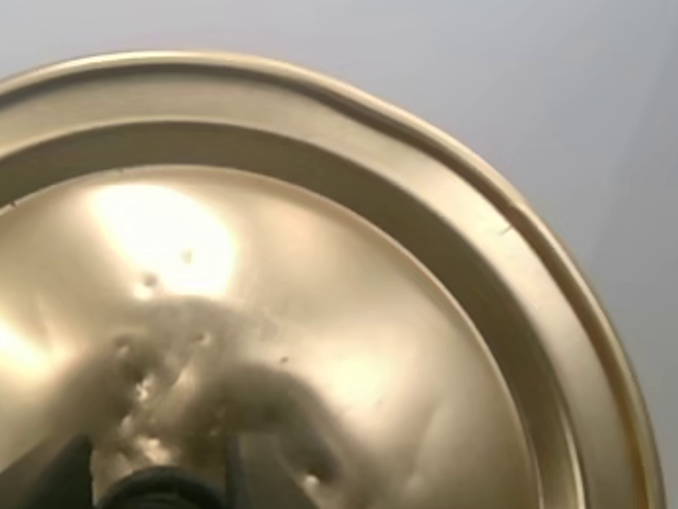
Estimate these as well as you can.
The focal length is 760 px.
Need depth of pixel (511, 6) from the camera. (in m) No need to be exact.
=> 0.55m
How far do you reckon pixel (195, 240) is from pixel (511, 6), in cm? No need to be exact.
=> 47cm
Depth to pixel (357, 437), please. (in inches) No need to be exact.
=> 5in
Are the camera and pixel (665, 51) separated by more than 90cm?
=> no
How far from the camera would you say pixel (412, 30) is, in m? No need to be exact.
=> 0.52m
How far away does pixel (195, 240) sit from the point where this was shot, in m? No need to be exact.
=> 0.14m
